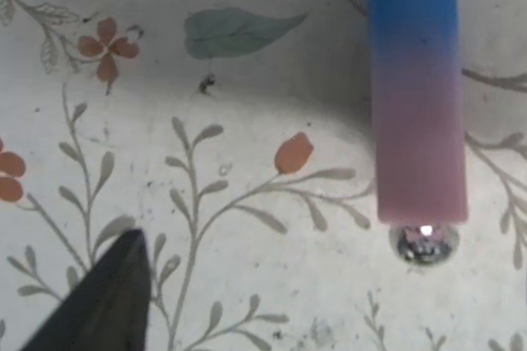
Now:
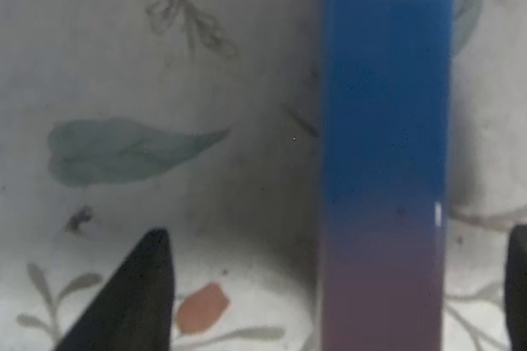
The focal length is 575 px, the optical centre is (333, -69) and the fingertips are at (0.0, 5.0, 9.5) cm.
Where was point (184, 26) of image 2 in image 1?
out of view
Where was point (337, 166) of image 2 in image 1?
[379, 23]
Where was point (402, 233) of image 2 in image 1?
[427, 60]
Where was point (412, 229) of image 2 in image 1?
[434, 55]
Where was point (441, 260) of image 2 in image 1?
[454, 75]
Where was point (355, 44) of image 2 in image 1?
out of view
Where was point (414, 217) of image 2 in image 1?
[435, 45]
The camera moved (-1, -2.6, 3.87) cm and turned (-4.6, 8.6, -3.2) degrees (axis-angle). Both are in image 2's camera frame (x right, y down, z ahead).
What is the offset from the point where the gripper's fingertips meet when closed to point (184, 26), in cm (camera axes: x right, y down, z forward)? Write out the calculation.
In image 1: out of view, so can't triangulate
Depth ≈ 9.8 cm
Right of the camera = (x − centre x) × depth / focal length = (184 − 333) × 9.8 / 575 = -2.5 cm
Down from the camera = (y − centre y) × depth / focal length = (26 − (-69)) × 9.8 / 575 = 1.6 cm
From the fingertips = (right, down, depth) − fingertips = (-2.5, 1.6, 9.8) − (0.0, 5.0, 9.5) = (-2.5, -3.4, 0.3) cm
Between the fingers? no
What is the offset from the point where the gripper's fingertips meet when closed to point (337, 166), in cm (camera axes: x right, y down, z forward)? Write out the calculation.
In image 1: (379, 23)
Lens distortion: small
With the camera's turn undone = (379, 23) rotated by (4.6, -8.6, 3.2) degrees = (289, -24)
Parallax in y = -24 − 166 = -190 px
Pixels from centre = -24 − (-69) = 45 px
Depth = (focal length × move down − pixels from centre × move ahead) / parallax = (575 × (-2.6) − 45 × 3.87) / (-190) = (-1495 − 174.15) / (-190) = -1669.15 / (-190) = 8.8 cm
Right of the camera ≈ 0.1 cm
Down from the camera ≈ 3.4 cm
From the fingertips = (right, down, depth) − fingertips = (0.1, 3.4, 8.8) − (0.0, 5.0, 9.5) = (0.1, -1.6, -0.7) cm
Between the fingers? no
